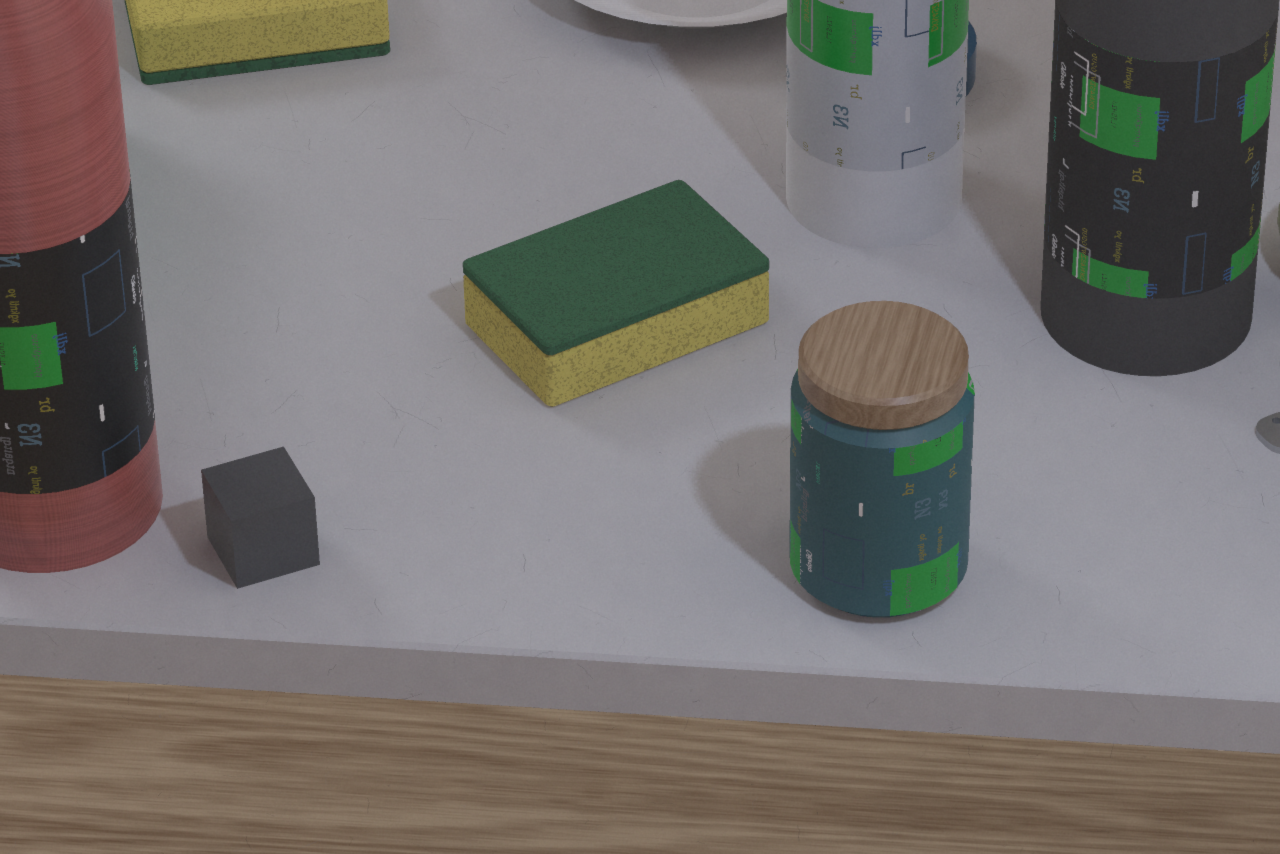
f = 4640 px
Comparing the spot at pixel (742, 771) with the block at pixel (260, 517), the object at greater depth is the spot at pixel (742, 771).
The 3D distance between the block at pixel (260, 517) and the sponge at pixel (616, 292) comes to 20 centimetres.
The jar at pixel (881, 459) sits 173 centimetres from the camera.
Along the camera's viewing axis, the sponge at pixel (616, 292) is 189 centimetres out.
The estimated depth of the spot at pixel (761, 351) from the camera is 192 centimetres.
